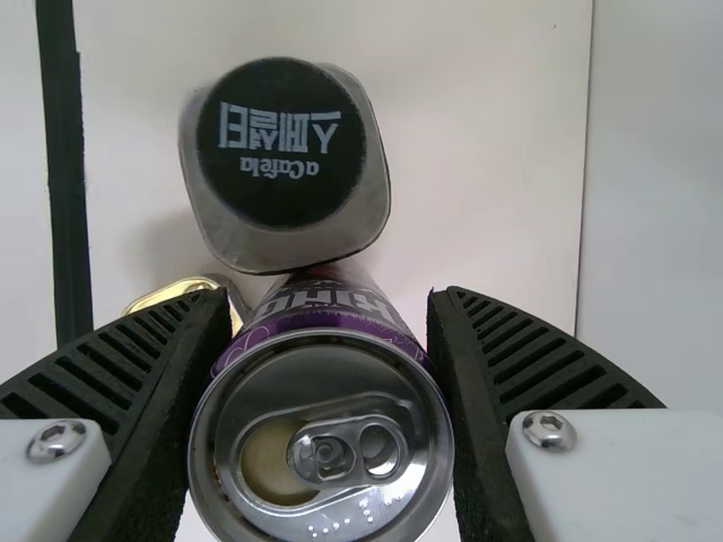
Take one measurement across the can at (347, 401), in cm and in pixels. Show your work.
Physical size ≈ 4.8 cm
Edges: (200, 401), (443, 401)
Size in pixels = 443 − 200 = 243 px
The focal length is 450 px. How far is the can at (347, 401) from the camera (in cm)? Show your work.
Depth = focal length × physical size / size in pixels = 450 × 4.8 / 243 = 8.9 cm
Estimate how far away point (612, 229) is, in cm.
26.6
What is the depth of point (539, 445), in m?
0.062
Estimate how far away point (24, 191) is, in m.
0.243
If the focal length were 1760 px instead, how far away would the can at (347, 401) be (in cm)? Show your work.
Depth = focal length × physical size / size in pixels = 1760 × 4.8 / 243 = 34.8 cm
